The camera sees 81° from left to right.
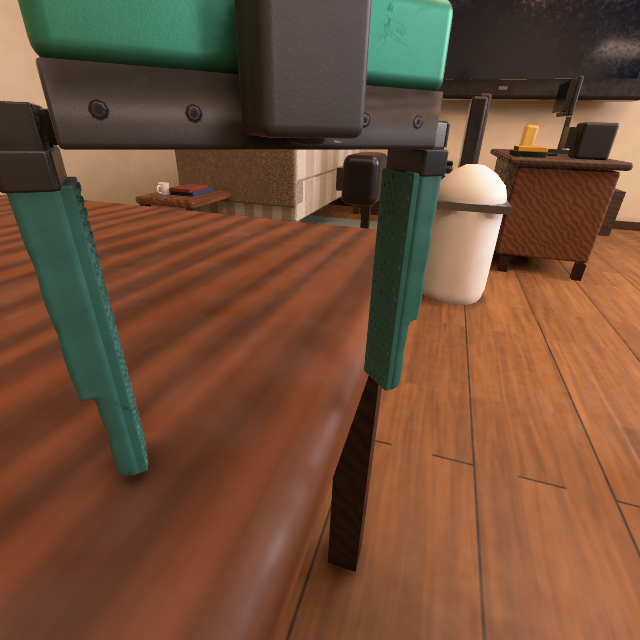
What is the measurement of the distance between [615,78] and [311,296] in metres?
4.70

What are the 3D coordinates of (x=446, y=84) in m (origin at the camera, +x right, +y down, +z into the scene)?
(1.319, -2.455, 3.886)

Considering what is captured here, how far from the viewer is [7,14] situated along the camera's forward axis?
3025mm

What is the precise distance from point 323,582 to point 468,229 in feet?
5.96

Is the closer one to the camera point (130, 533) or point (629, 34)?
point (130, 533)

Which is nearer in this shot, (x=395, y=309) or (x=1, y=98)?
(x=395, y=309)

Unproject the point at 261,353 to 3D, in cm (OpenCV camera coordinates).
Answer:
(-4.1, 2.3, 25.9)

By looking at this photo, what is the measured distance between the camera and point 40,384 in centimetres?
22.2

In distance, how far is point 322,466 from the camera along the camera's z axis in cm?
18.6

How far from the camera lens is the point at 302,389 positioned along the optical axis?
0.737 ft

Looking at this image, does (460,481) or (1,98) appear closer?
(460,481)

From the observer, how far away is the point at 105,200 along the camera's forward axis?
4.19m

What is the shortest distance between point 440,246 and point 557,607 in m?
1.72

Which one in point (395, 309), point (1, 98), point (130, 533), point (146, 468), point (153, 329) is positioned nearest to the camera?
point (130, 533)

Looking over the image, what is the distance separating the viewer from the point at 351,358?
0.26m

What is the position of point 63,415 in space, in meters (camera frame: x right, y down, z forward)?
(-0.137, 0.051, 0.199)

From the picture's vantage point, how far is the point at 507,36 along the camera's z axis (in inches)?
140.13

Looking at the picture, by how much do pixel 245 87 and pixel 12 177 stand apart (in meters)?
0.07

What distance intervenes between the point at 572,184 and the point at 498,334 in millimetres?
1367

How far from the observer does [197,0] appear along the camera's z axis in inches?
3.79

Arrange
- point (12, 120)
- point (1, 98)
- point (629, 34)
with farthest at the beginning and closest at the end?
point (629, 34)
point (1, 98)
point (12, 120)

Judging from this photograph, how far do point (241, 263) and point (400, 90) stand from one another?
317 millimetres

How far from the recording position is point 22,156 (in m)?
0.10
